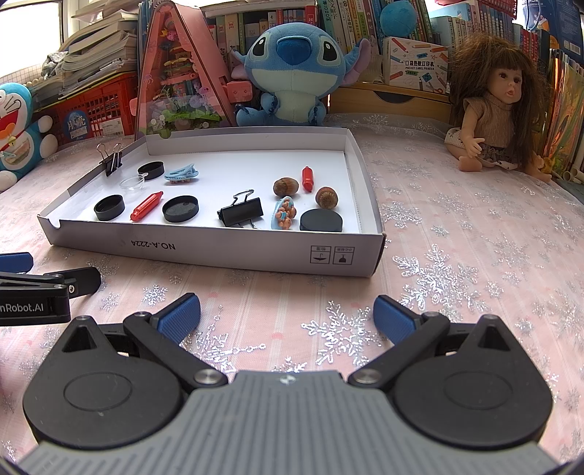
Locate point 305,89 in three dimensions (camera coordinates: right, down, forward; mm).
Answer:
(23, -201, 344)

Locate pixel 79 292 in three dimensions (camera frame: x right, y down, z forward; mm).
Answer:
(-141, 39, 140)

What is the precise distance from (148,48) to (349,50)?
36.6 centimetres

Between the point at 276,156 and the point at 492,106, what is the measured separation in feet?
1.181

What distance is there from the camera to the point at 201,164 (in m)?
0.325

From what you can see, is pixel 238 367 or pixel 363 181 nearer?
pixel 238 367

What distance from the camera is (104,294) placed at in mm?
157

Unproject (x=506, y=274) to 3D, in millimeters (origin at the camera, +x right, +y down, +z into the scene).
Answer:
(176, 34, 166)

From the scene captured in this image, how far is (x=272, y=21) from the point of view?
0.394 meters

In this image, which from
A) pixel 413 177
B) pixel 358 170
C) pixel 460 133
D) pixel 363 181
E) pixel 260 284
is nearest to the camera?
pixel 260 284

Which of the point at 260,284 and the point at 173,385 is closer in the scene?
the point at 173,385

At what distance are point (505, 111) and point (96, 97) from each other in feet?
2.558

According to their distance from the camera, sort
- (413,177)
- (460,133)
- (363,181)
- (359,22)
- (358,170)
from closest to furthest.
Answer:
(363,181)
(358,170)
(413,177)
(460,133)
(359,22)

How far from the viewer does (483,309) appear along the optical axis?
0.475 ft

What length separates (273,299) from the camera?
0.162 m

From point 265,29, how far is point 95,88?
368 millimetres

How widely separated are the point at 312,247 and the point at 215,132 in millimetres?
267

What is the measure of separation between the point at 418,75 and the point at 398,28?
0.097 metres

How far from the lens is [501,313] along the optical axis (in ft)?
0.457

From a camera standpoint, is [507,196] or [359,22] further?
[359,22]

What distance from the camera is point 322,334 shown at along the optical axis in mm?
142

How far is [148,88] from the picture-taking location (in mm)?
346

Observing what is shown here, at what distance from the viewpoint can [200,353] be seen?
13.0cm
